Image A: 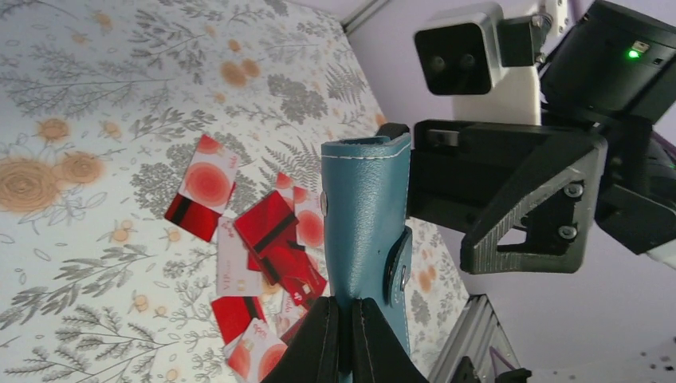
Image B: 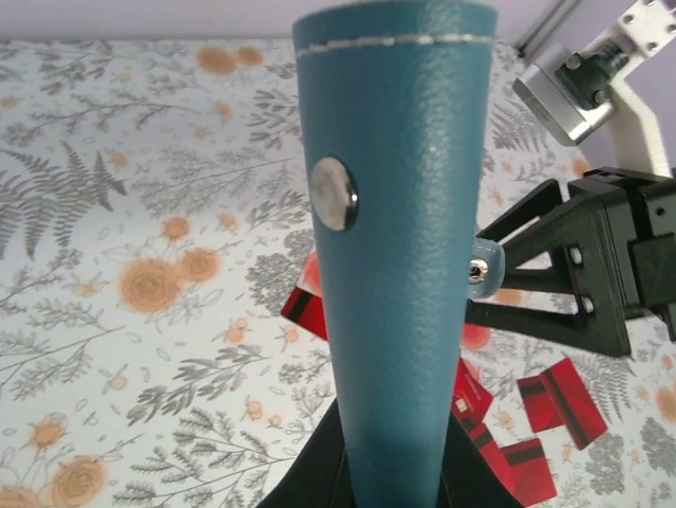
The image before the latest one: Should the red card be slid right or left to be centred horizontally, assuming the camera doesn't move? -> right
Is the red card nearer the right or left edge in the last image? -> right
